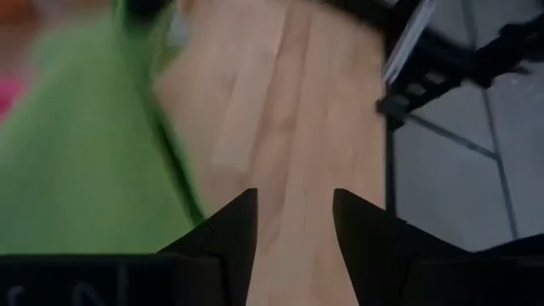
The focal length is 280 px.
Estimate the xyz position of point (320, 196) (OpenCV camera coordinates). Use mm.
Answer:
(57, 51, 342)

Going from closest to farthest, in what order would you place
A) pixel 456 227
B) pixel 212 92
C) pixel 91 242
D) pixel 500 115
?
pixel 91 242 → pixel 212 92 → pixel 456 227 → pixel 500 115

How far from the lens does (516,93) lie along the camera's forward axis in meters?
2.548

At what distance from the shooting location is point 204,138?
30.7cm

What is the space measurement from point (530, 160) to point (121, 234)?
9.749 ft

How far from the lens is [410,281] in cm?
5.8

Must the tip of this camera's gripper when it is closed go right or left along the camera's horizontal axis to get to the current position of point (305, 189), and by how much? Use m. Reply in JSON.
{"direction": "right", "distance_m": 0.028}

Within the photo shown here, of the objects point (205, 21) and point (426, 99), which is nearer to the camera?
point (205, 21)

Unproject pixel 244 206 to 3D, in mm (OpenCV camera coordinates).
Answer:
(-9, 16, 86)

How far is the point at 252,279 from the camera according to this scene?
0.907ft

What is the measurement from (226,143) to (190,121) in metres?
0.046

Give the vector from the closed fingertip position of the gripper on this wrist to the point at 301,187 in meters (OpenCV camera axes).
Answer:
(0.023, 0.019, 0.227)

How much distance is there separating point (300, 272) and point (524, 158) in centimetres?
273.0

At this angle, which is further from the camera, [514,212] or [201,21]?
[514,212]

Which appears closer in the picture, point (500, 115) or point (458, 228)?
point (458, 228)

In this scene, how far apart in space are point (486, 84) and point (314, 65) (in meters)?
0.432

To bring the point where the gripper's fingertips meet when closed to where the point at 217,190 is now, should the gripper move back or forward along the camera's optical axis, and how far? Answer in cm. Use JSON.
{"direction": "forward", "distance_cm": 18.3}

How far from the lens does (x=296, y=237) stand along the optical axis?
0.311 meters

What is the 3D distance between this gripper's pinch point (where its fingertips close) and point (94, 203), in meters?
0.192

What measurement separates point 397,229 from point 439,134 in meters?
2.089

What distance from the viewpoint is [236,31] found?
1.250 ft

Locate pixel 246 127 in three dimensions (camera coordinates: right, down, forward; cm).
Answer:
(-3.4, -3.5, 33.3)

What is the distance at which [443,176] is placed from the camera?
1703 millimetres

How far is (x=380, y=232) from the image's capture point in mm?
70

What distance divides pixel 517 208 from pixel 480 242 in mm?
553

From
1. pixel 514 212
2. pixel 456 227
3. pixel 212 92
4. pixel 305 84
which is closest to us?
pixel 212 92

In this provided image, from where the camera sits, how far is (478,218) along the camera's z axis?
5.558ft
